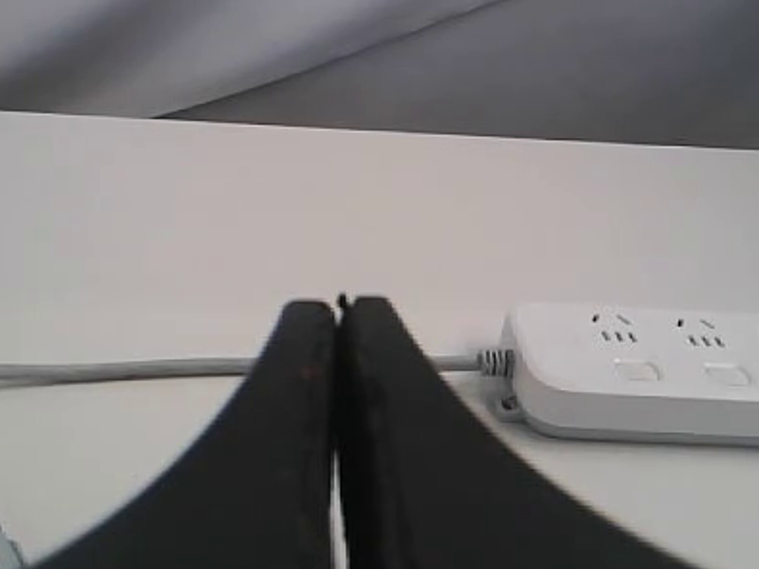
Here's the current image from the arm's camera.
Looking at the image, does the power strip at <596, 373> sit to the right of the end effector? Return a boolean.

true

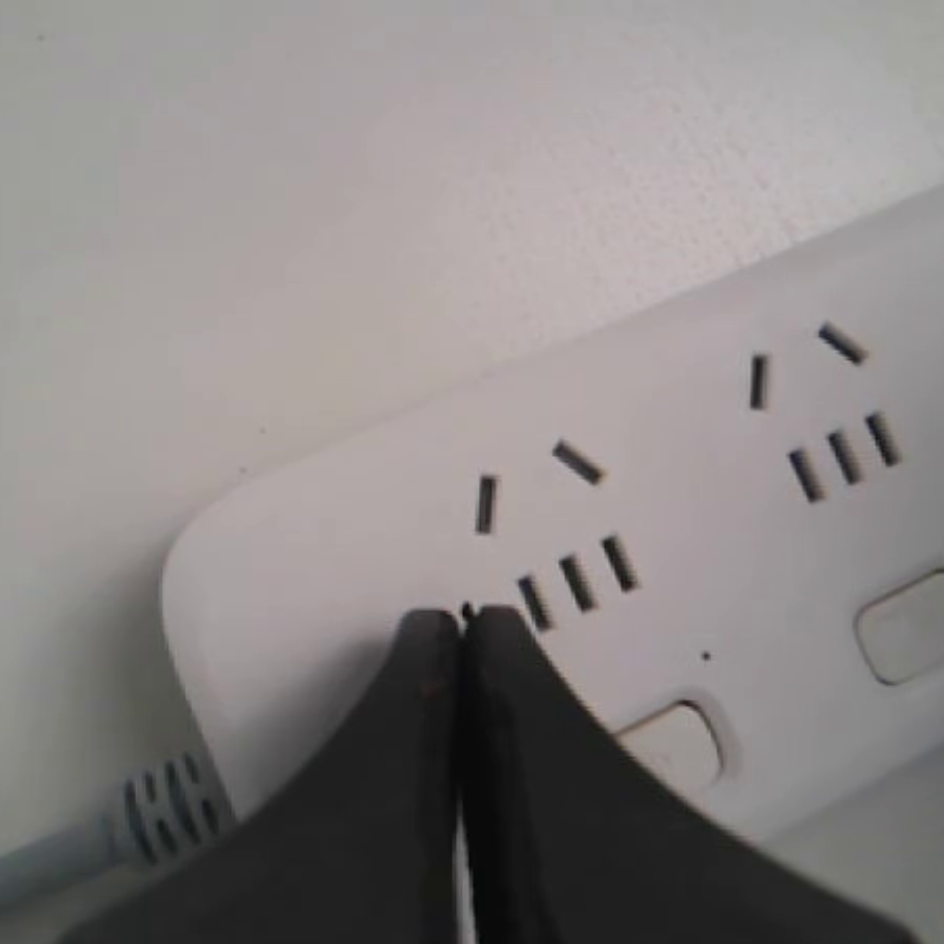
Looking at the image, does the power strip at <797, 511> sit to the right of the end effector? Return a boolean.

true

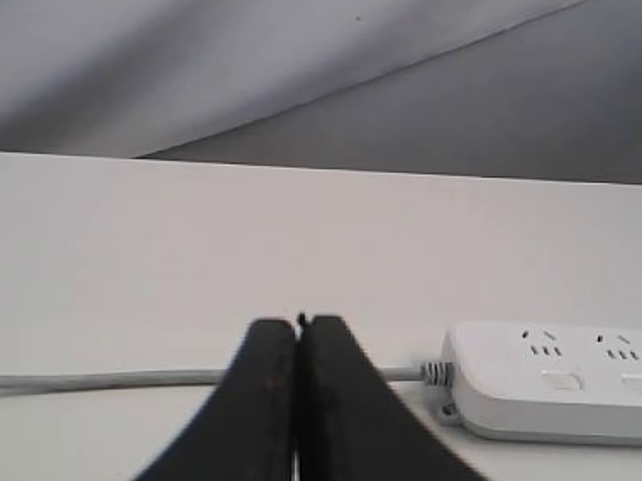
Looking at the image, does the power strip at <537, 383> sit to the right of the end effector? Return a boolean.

true

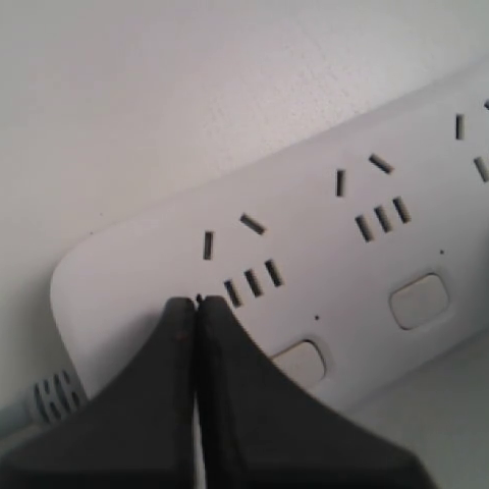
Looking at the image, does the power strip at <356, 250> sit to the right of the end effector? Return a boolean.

true

